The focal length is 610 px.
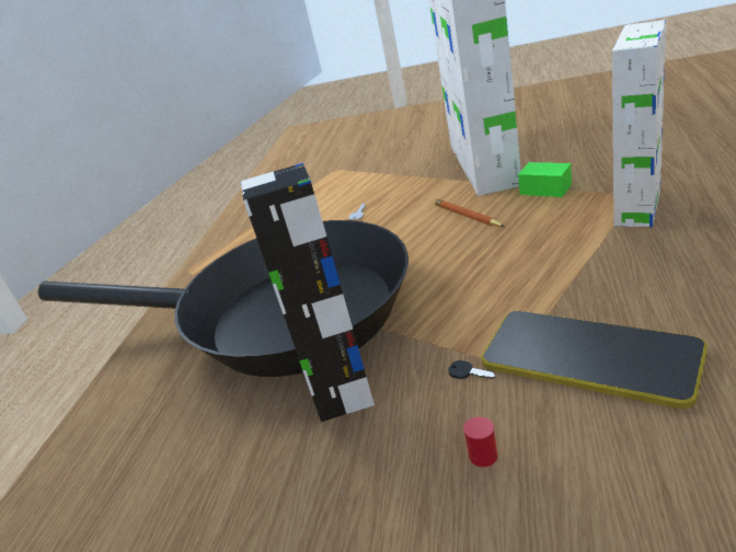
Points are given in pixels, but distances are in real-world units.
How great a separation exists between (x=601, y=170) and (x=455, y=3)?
0.273 m

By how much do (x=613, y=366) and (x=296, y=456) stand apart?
0.250 meters

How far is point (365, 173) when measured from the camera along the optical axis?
36.34 inches

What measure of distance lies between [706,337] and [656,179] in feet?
0.689

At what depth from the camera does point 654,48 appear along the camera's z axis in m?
0.542

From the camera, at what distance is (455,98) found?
78.5 centimetres

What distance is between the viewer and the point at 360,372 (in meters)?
0.478

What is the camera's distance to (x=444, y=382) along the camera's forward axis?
504 mm

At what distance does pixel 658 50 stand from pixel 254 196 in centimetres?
39.8

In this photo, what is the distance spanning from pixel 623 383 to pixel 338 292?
0.709ft

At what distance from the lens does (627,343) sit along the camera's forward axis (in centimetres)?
48.6

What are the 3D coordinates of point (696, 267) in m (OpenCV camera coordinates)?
(0.293, -0.007, 0.562)

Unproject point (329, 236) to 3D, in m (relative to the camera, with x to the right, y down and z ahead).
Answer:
(-0.045, -0.046, 0.704)

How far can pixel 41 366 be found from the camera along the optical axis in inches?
90.62

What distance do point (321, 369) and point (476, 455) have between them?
130mm

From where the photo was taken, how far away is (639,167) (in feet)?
1.982

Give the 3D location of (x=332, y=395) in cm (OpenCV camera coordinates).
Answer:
(-2.8, 9.5, 48.3)

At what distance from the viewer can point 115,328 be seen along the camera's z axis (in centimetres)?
242.8
